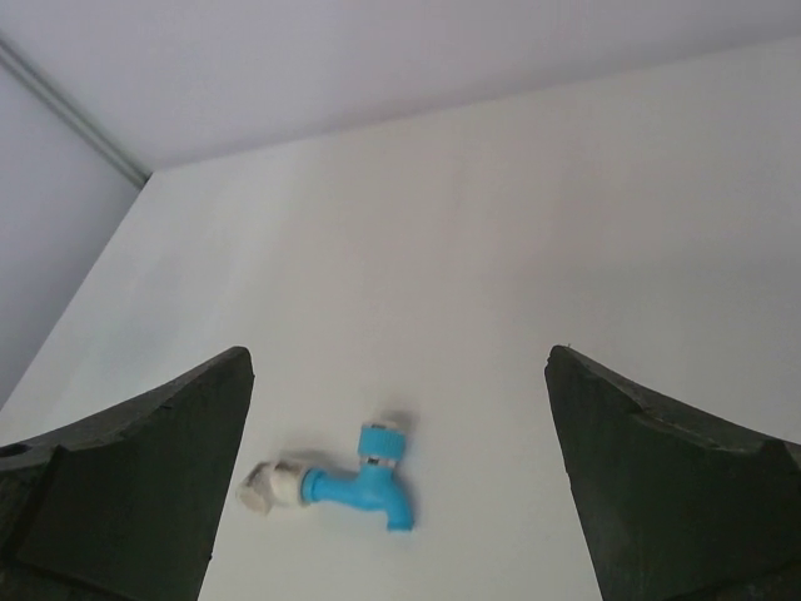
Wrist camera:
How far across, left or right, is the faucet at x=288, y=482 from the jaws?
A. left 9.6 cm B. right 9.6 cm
A
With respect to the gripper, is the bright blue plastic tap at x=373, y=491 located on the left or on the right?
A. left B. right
A
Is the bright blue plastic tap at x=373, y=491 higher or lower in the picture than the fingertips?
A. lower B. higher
A
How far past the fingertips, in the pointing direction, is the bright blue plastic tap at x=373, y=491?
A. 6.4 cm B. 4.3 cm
B
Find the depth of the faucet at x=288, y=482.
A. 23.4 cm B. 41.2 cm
B
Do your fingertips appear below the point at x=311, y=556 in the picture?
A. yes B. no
B
